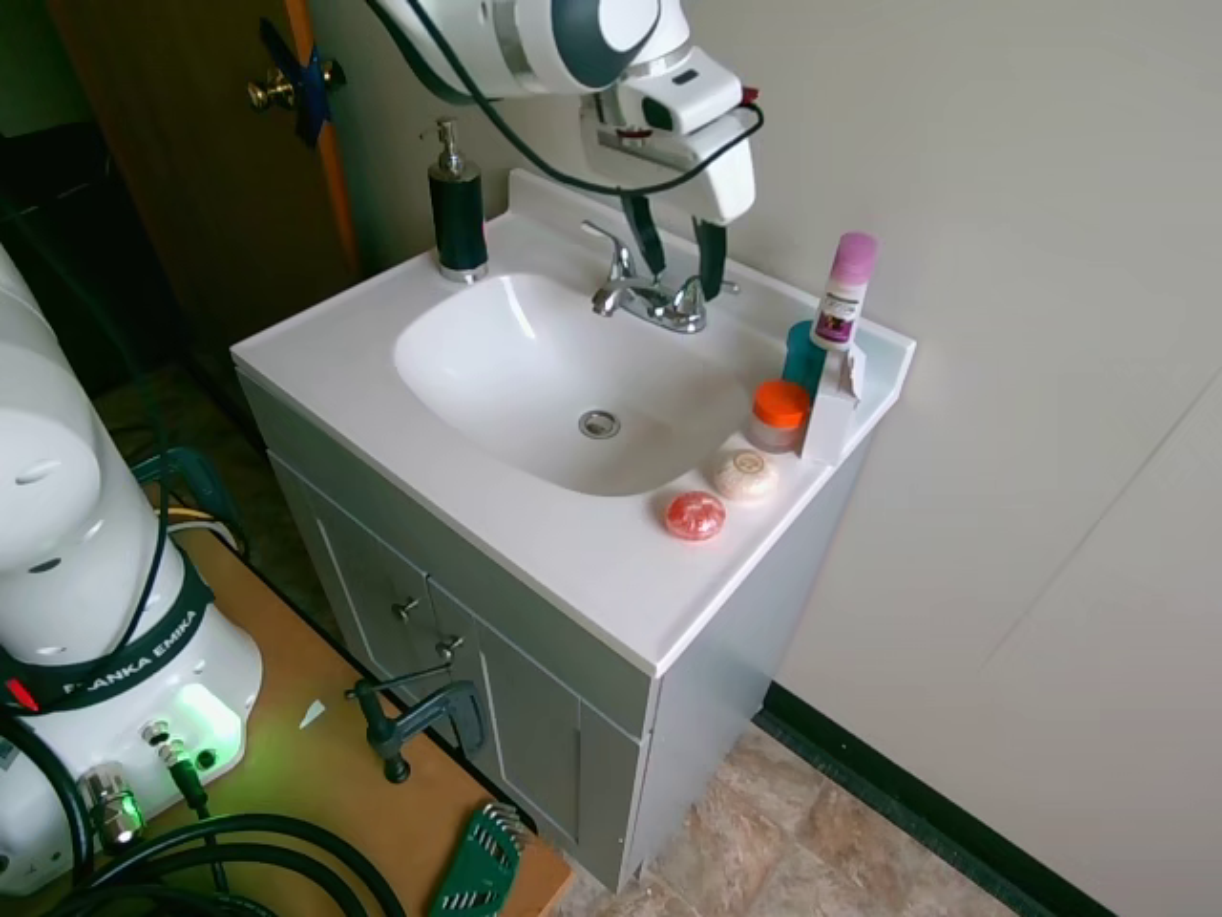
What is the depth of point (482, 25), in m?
0.489
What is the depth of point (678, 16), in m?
0.558
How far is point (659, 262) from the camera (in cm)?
75.9
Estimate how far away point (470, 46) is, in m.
0.503
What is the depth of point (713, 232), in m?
0.646
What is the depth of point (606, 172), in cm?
70.4
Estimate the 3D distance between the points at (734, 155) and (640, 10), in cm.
12.6
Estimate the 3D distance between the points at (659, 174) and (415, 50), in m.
0.213
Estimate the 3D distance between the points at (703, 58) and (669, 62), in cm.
3.0
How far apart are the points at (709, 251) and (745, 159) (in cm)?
9.4
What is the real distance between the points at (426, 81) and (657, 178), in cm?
20.1
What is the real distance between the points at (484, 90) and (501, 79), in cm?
2.7
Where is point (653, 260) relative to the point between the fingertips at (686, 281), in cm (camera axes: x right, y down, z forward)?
-3.1, -2.5, 1.7
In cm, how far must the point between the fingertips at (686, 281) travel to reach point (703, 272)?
5.9
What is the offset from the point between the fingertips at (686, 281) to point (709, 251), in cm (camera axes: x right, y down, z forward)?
1.2, -0.8, -7.8
